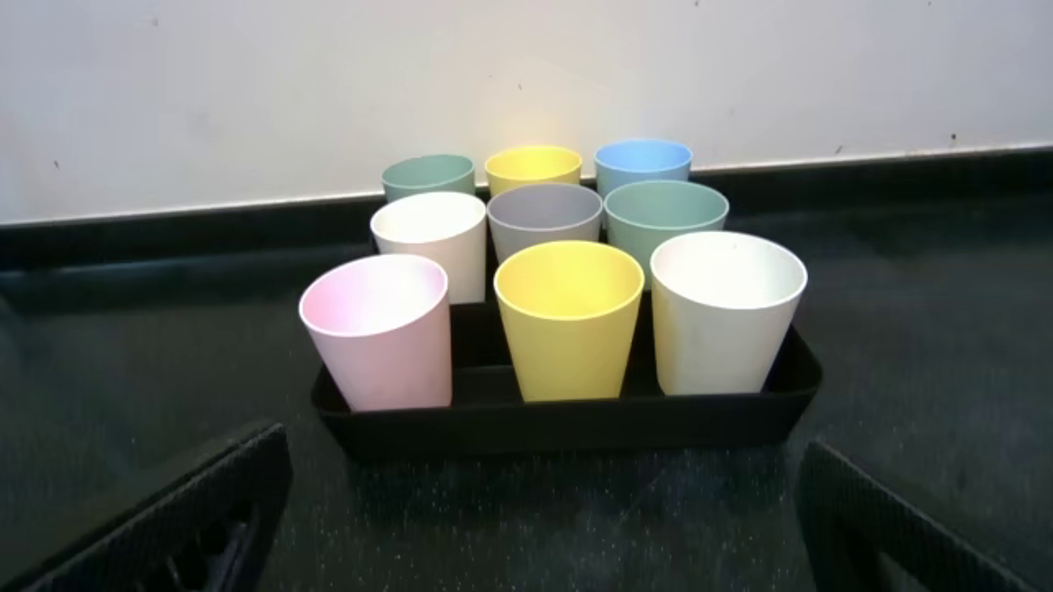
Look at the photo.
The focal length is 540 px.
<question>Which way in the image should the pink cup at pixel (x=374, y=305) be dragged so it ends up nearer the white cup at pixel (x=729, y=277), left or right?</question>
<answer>right</answer>
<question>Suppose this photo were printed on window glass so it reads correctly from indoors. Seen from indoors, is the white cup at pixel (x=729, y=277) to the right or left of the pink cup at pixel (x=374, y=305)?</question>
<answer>right</answer>
